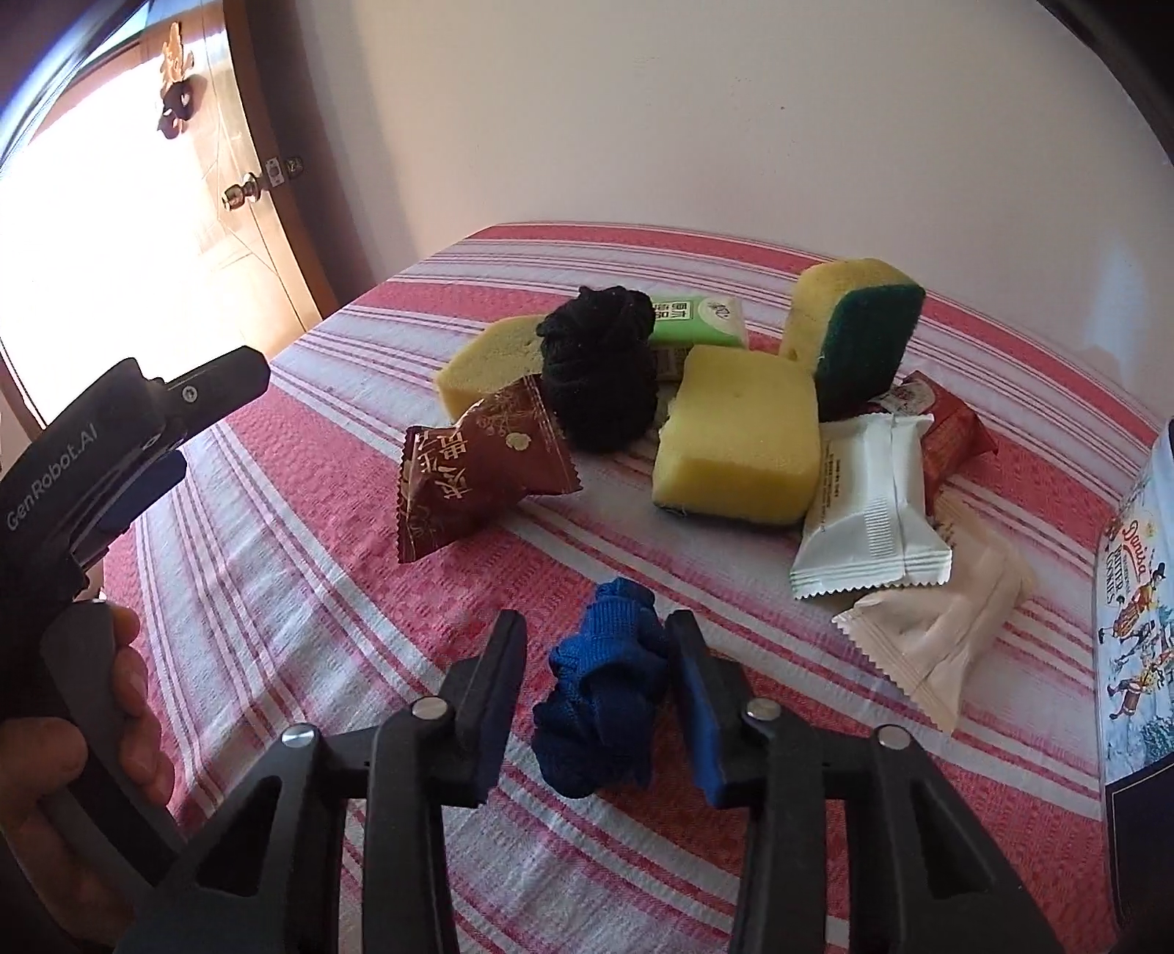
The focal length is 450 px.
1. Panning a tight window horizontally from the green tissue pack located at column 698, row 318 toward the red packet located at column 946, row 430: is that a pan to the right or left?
Right.
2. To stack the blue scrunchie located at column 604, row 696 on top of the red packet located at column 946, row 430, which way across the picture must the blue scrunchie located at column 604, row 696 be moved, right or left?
Right.
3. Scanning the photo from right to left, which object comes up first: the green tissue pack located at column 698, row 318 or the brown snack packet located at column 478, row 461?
The green tissue pack.
